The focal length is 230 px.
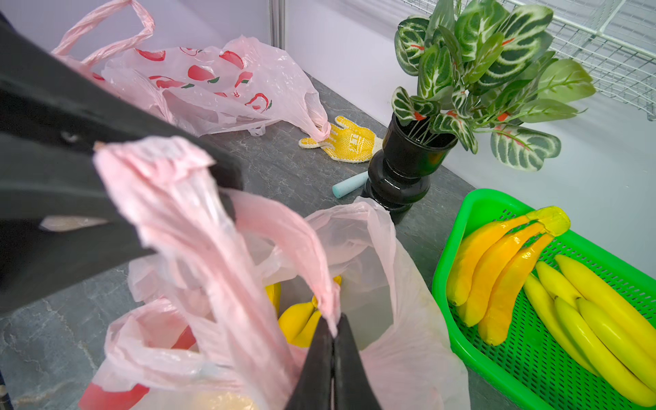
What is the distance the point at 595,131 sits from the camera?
381mm

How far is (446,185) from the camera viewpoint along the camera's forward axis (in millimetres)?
518

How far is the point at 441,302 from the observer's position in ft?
0.86

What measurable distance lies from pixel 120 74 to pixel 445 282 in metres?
0.58

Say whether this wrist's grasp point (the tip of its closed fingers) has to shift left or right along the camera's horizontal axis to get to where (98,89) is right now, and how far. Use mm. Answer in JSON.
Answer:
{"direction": "left", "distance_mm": 61}

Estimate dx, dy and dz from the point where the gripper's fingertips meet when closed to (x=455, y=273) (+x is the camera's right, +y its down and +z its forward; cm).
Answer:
(18.1, 4.9, 23.6)

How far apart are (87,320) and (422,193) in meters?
0.47

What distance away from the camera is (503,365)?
0.32 meters

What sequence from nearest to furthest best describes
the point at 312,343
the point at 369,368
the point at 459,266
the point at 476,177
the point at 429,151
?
the point at 312,343
the point at 369,368
the point at 429,151
the point at 459,266
the point at 476,177

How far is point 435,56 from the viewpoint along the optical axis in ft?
0.74

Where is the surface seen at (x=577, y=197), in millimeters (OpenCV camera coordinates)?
(470, -2, 434)

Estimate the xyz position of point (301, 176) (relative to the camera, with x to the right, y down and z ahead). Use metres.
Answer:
(-0.056, -0.043, 0.462)

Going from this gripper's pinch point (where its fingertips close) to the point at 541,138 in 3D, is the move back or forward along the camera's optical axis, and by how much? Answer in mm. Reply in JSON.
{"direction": "forward", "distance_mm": 129}

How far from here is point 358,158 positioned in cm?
50.5

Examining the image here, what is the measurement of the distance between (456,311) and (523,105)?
0.27 m

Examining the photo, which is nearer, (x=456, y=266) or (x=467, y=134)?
(x=467, y=134)

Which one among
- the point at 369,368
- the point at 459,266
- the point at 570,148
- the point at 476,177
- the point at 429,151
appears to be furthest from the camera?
the point at 476,177

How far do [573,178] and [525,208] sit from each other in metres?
0.15

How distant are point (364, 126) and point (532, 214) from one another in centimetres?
38.0

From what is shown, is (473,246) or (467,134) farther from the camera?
(473,246)

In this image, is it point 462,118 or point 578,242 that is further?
point 578,242

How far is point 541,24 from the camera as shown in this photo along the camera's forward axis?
0.17 meters

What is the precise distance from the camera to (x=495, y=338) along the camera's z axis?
28.6 cm

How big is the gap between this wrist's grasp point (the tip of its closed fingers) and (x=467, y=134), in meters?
0.21

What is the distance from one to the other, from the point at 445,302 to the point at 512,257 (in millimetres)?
195

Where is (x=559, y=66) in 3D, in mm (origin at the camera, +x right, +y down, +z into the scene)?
(200, -107, 198)

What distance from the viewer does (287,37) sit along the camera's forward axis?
69.2cm
